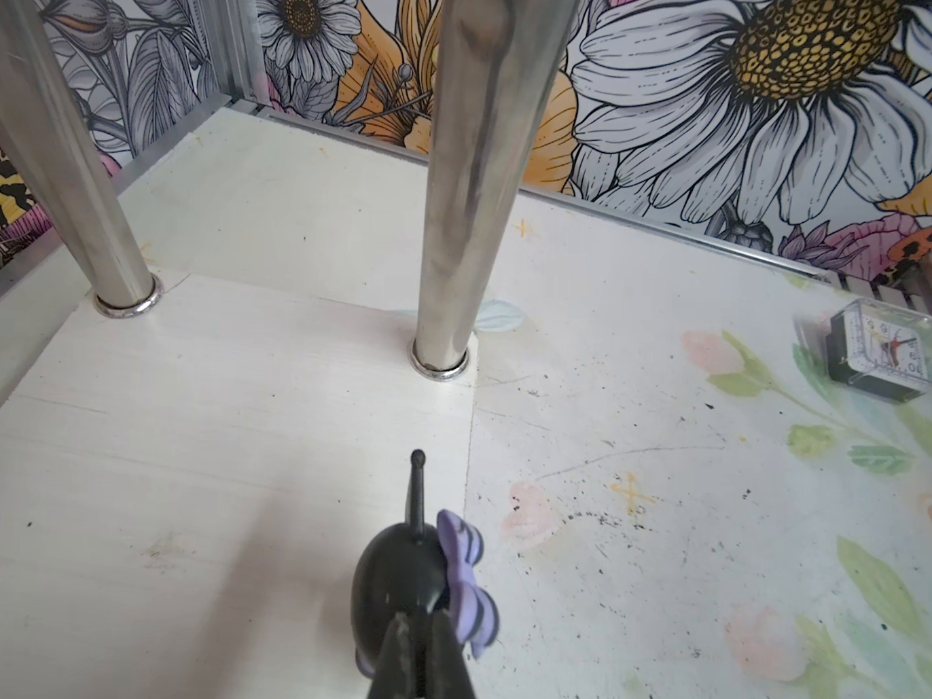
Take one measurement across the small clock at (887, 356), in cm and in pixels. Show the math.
Real span ≈ 6.2 cm
Edges: (877, 394), (901, 309)
Span in pixels = √((901 - 877)² + (394 - 309)²) = 88 px
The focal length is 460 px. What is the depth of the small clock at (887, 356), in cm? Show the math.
Depth = focal length × real span / span in pixels = 460 × 6.2 / 88 = 32.4 cm
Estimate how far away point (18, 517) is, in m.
0.169
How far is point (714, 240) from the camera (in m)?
0.454
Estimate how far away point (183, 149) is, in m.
0.410
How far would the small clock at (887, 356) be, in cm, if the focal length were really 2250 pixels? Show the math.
Depth = focal length × real span / span in pixels = 2250 × 6.2 / 88 = 158.5 cm
